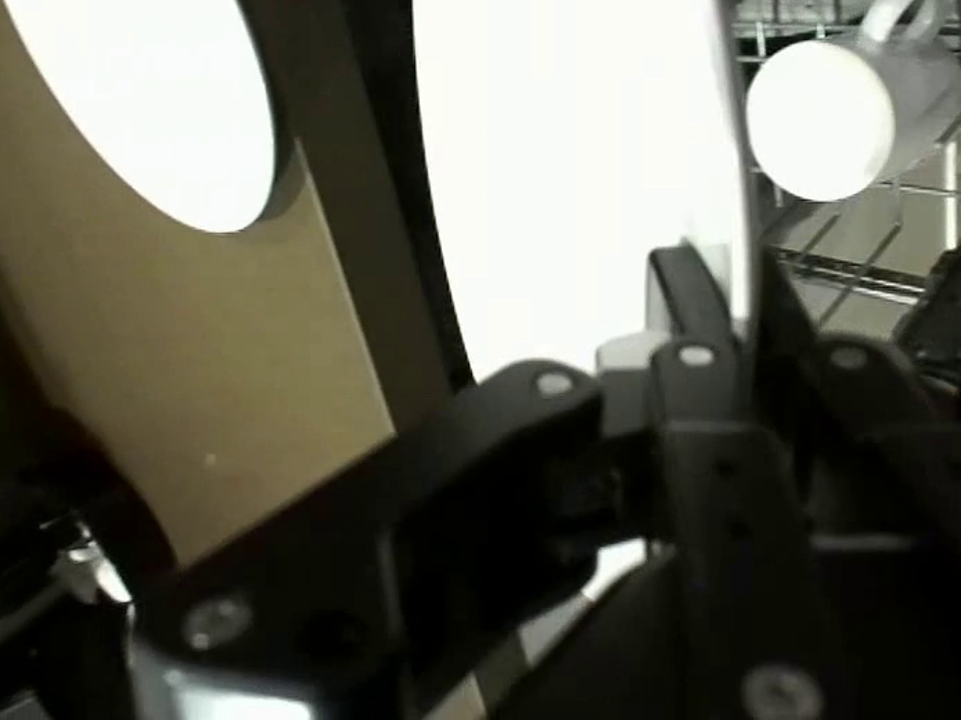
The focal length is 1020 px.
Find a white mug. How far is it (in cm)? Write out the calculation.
Pixel: (855, 99)
Opposite edges: (830, 42), (908, 168)
Apparent size = √((908 − 830)² + (168 − 42)²) = 148 px
Physical size ≈ 7.8 cm
Distance = focal length × physical size ÷ apparent size = 1020 × 7.8 ÷ 148 = 53.8 cm
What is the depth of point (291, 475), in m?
0.61
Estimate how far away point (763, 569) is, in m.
0.08
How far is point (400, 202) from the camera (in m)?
0.48
